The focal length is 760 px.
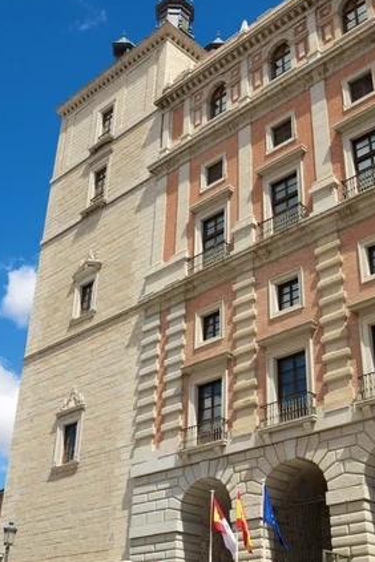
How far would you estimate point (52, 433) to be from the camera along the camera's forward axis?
32.1 metres

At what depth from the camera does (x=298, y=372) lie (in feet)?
77.1

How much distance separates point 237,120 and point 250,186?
369 centimetres

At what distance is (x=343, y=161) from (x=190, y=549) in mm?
13705

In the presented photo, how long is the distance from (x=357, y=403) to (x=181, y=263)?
10.6m

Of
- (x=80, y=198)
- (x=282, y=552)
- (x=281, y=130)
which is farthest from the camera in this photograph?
(x=80, y=198)

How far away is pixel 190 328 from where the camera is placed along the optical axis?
27.9 m

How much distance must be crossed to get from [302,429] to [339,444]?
135cm

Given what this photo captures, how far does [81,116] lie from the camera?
4159 centimetres

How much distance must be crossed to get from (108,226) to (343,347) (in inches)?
627

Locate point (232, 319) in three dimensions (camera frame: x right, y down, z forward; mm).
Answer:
(1529, 1323, 26231)

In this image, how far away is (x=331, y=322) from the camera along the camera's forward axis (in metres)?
22.8

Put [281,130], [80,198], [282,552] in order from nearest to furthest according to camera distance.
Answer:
1. [282,552]
2. [281,130]
3. [80,198]

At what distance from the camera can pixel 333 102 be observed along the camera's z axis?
2690 centimetres

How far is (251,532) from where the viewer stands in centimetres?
2254

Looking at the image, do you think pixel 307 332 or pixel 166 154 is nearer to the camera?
pixel 307 332

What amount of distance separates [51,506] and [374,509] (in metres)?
14.4

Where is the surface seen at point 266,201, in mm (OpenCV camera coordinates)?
(2846, -2871, 27441)

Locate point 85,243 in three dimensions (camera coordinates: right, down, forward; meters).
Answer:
(-4.78, -1.75, 36.08)

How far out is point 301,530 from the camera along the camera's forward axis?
2372cm

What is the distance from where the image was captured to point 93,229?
36.1m

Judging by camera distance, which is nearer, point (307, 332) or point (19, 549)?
point (307, 332)
